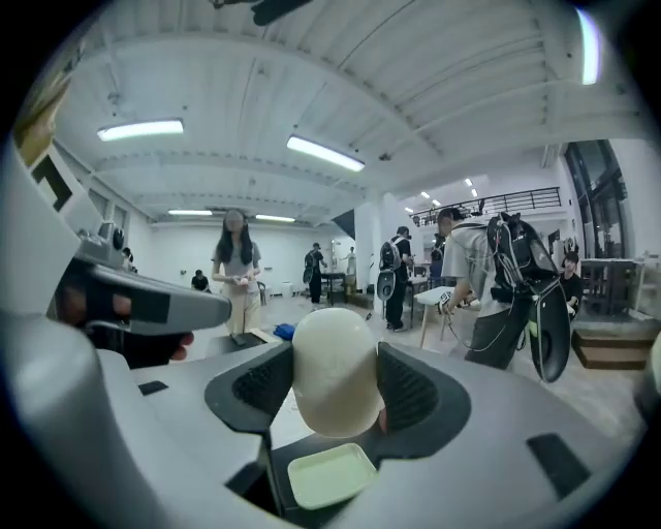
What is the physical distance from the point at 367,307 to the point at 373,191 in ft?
9.921

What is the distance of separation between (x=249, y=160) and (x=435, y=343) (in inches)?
168.27

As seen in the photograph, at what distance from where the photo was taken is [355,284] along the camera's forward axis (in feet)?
15.778

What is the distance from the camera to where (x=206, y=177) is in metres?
2.571

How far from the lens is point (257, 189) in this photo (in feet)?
11.506

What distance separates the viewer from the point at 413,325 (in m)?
2.486

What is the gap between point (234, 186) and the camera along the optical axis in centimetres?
319.8

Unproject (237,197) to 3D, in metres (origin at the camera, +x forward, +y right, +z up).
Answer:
(3.795, -2.726, 1.927)

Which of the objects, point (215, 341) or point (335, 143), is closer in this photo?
point (215, 341)

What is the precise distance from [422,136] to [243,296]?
3164 mm

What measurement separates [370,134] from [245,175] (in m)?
2.611

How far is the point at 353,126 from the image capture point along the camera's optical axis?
1.809m

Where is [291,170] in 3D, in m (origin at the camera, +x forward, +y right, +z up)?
(2.828, -0.852, 1.929)

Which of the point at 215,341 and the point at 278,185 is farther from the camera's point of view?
the point at 278,185

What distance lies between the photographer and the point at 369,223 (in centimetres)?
431.4

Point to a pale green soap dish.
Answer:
(332,472)

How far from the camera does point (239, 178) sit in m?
2.891

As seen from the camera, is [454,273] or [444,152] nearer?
[454,273]
